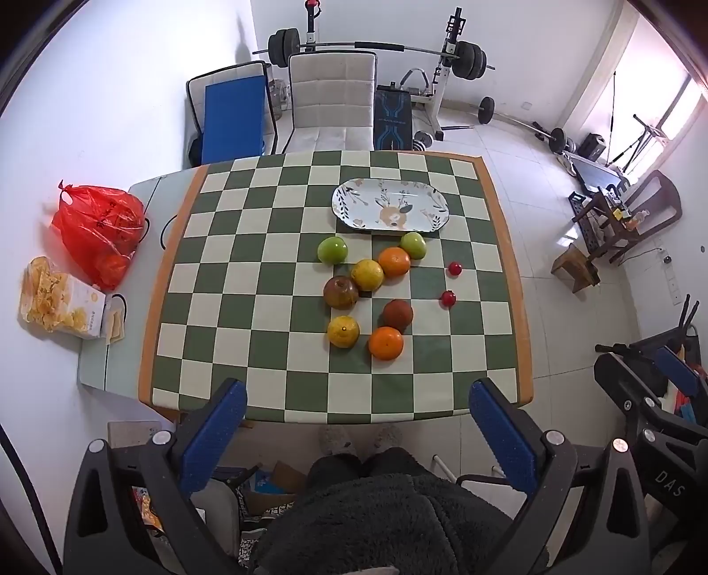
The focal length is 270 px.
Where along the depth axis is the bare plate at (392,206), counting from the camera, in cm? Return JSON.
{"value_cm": 61.2}

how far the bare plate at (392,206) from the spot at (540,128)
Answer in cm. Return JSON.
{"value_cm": 277.3}

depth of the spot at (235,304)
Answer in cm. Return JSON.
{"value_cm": 52.4}

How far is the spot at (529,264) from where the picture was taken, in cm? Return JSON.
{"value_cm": 143.0}

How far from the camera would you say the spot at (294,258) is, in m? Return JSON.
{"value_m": 0.564}

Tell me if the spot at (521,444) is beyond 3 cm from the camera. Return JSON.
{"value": true}

